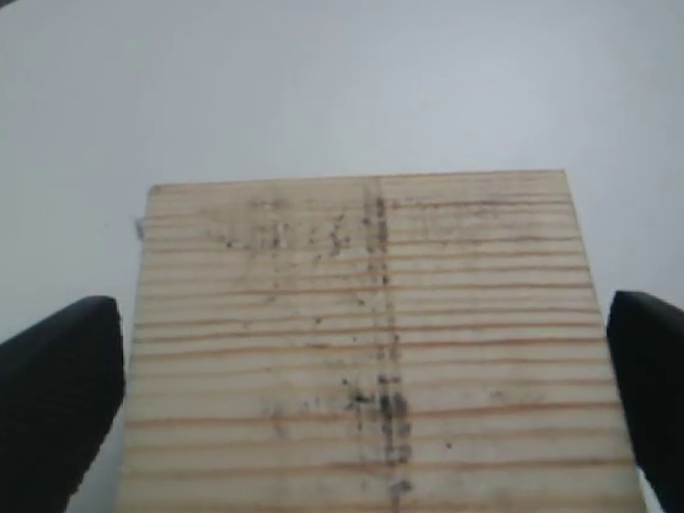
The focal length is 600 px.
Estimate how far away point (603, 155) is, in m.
0.210
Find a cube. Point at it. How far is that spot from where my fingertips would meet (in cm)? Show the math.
Where the fingertips would meet: pixel (366, 361), depth ≈ 12.0 cm
Cube: pixel (361, 340), depth ≈ 10.2 cm
Ahead = object depth − fingertip depth = 10.2 − 12.0 = -1.8 cm
Right of the fingertips ≈ -0.1 cm
Down from the fingertips ≈ -0.8 cm
Distance = √(ahead² + right² + down²) = √((-1.8)² + (-0.1)² + (-0.8)²) = 2.0 cm
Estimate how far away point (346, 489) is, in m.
0.092
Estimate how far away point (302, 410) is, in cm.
9.7
